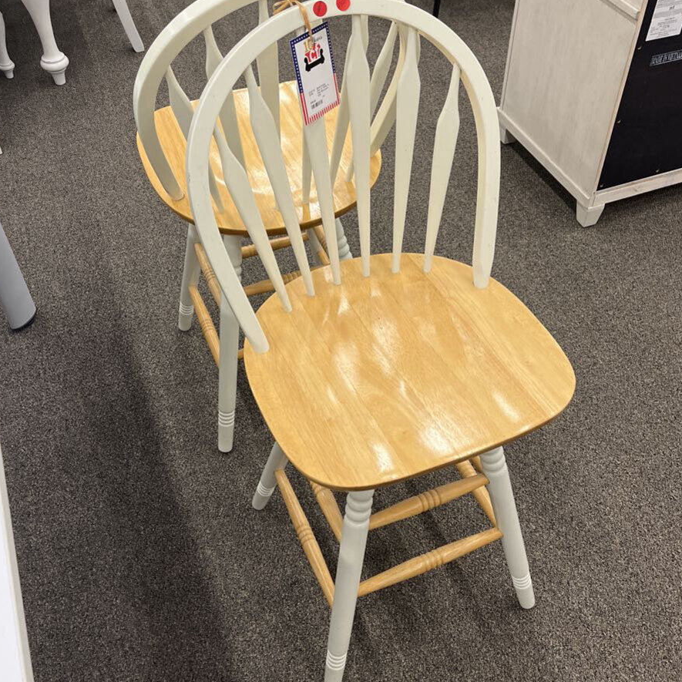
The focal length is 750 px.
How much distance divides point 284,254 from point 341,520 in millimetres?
995

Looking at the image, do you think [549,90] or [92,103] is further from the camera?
[92,103]

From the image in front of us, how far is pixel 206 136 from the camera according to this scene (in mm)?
923

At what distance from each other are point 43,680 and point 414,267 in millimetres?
951

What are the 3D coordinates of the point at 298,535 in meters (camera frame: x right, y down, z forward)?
(-0.07, 0.34, 1.31)

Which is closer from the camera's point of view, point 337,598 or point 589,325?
point 337,598

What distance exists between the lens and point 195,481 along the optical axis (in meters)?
1.57

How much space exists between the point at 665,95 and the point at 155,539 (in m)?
1.60

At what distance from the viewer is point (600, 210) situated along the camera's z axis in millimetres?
2074

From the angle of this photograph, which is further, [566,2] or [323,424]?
[566,2]

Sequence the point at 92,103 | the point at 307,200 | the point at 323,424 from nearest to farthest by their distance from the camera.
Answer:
the point at 323,424 < the point at 307,200 < the point at 92,103

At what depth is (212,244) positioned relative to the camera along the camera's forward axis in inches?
38.1

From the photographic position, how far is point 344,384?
3.46 ft

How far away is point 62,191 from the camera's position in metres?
2.26

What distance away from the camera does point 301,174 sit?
126 centimetres

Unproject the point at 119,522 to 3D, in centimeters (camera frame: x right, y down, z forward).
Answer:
(-44, 36, 151)

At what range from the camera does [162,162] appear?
116 cm

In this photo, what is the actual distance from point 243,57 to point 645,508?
1163mm

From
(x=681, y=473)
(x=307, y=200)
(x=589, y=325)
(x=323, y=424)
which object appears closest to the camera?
(x=323, y=424)

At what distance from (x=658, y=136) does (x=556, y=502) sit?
1.05 meters

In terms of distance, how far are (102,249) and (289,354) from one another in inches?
45.9

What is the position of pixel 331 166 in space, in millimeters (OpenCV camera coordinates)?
(-15, -278, 1191)

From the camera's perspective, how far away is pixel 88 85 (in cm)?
269
